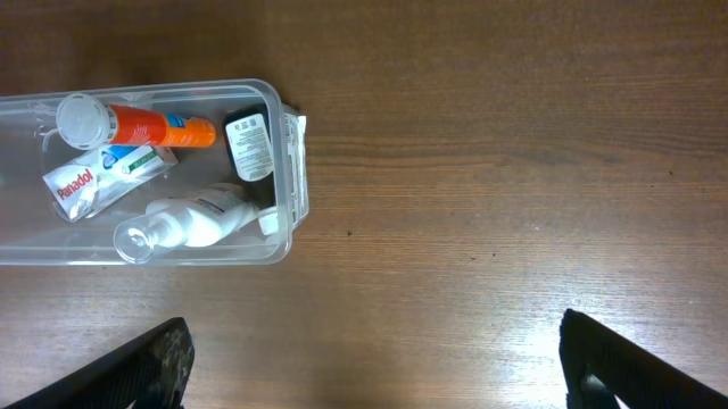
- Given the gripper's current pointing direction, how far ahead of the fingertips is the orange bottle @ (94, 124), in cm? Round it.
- 15 cm forward.
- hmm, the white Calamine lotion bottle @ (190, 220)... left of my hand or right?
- Left, judging by the image.
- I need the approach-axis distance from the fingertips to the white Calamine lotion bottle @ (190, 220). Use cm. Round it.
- Close to 17 cm.
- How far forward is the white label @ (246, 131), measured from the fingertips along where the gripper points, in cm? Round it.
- 24 cm in the pointing direction.
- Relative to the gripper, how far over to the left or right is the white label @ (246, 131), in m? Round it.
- 0.10 m left, roughly.
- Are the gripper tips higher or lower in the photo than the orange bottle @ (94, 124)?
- The gripper tips are lower in the photo.
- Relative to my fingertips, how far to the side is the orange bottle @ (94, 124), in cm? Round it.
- I'd say 17 cm left.
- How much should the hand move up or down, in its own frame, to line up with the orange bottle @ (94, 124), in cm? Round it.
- Move the gripper 2 cm up.
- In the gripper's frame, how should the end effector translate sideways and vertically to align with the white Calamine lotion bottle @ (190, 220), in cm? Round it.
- You'd move 13 cm left and 5 cm down.
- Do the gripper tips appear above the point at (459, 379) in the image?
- Yes.
